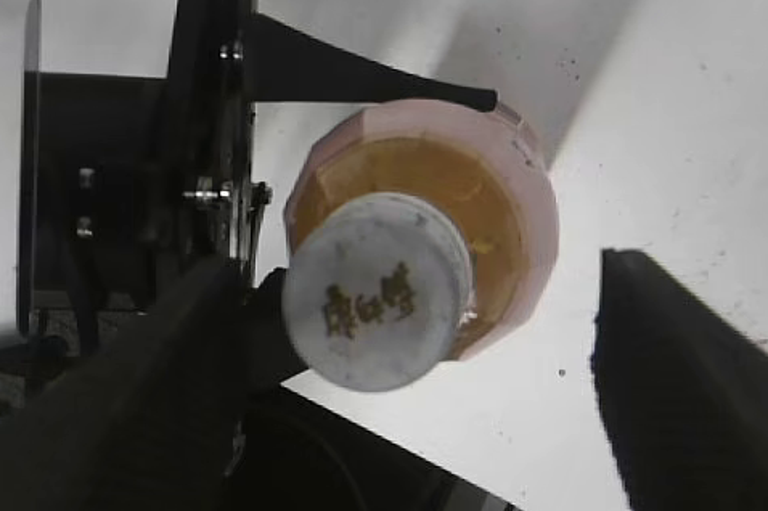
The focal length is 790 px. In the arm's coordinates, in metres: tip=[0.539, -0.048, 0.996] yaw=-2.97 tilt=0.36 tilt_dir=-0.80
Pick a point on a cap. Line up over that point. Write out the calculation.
Cap: pixel (379, 291)
Where the gripper would land: (422, 311)
Offset right in the picture ≈ -0.005 m
Offset up in the picture ≈ 0.004 m
Picture right, in the arm's axes = (cos(yaw), sin(yaw)) = (cos(-2.97), sin(-2.97)) = (-0.985, -0.171)
Picture up, in the arm's axes = (-sin(yaw), cos(yaw)) = (0.171, -0.985)
Move = offset right × picture right + offset up × picture up = -0.005 × (-0.985, -0.171) + 0.004 × (0.171, -0.985) = (0.006, -0.003) m
Goal = tip + move = (0.539, -0.048) + (0.006, -0.003) = (0.545, -0.051) m
Length of the move = √(0.006² + (-0.003)²) = 0.007 m
Lined up to begin with (within 0.02 m)? 0.007 < 0.02, so yes
